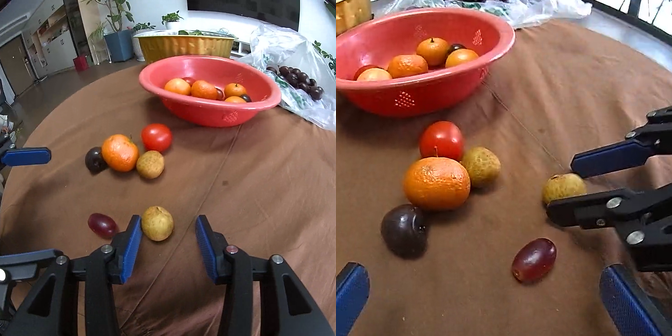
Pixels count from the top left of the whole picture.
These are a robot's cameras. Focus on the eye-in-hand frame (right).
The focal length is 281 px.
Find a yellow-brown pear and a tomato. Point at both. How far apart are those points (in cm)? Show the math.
Yellow-brown pear: pixel (482, 166), depth ≈ 17.6 cm
Tomato: pixel (442, 140), depth ≈ 18.5 cm
Offset across the image ≈ 3.2 cm
Depth offset = 18.5 - 17.6 = 0.9 cm
Straight-line distance = √(offset across the image² + depth offset²) = √(3.2² + 0.9²) = 3.3 cm
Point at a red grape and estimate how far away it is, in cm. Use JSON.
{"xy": [534, 261], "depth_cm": 14.2}
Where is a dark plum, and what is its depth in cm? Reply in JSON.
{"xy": [405, 231], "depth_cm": 14.9}
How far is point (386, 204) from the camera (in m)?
0.181
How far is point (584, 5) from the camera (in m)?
0.305
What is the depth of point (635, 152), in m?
0.160
